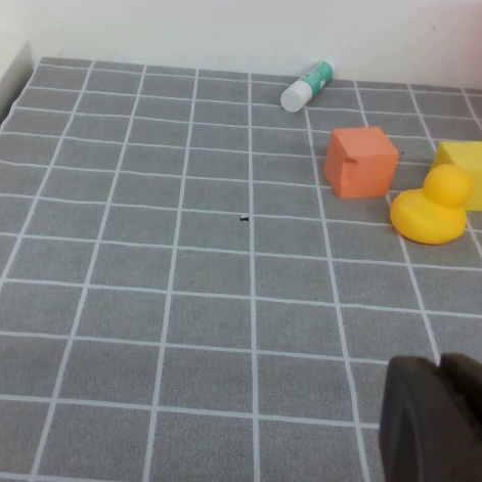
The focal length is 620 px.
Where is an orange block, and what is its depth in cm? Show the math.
Position in the image: (362, 157)
Edge pixels: (325, 162), (396, 162)
Size in pixels = 396 - 325 = 71 px
Real size ≈ 5.0 cm
Depth = focal length × real size / size in pixels = 620 × 5.0 / 71 = 43.7 cm
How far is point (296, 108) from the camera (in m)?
0.539
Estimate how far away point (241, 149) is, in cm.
49.2
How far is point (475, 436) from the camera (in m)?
0.082
